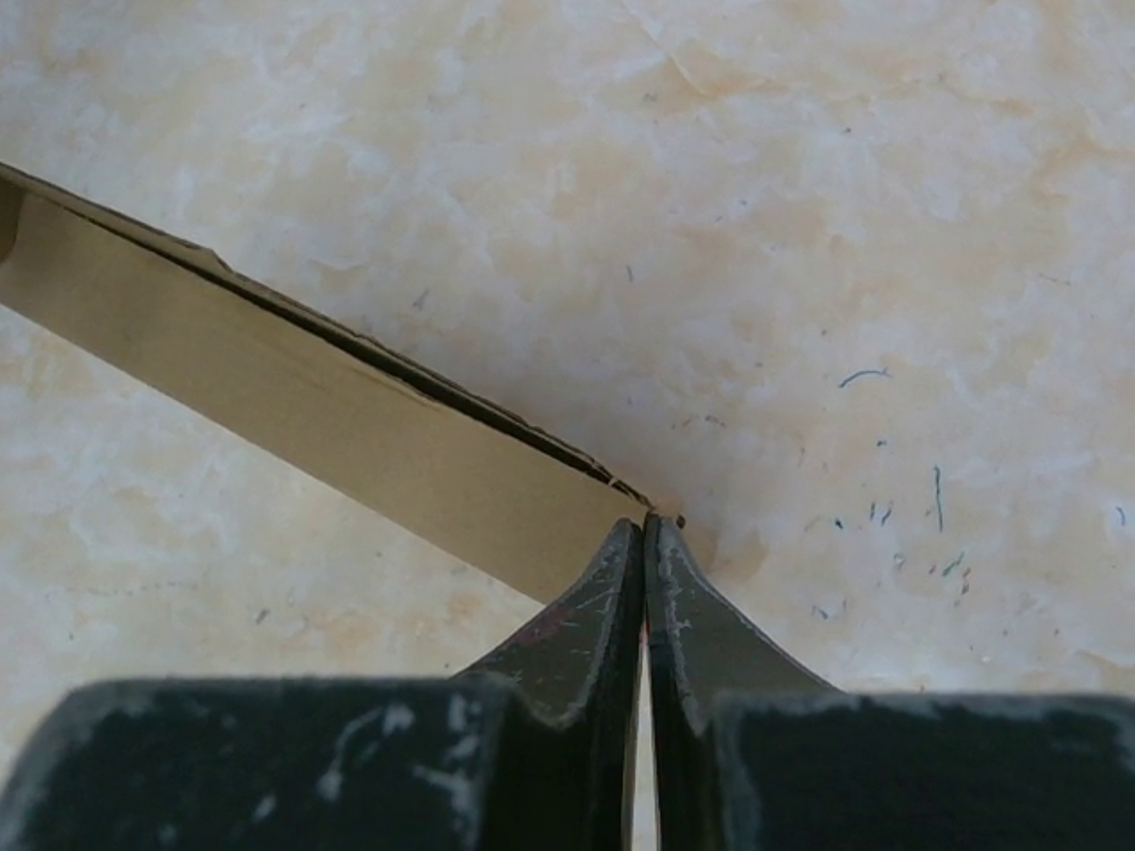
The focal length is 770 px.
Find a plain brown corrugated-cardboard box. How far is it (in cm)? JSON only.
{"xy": [495, 489], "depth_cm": 17.2}
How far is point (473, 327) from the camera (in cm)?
32.6
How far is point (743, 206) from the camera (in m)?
0.325
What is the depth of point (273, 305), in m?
0.189
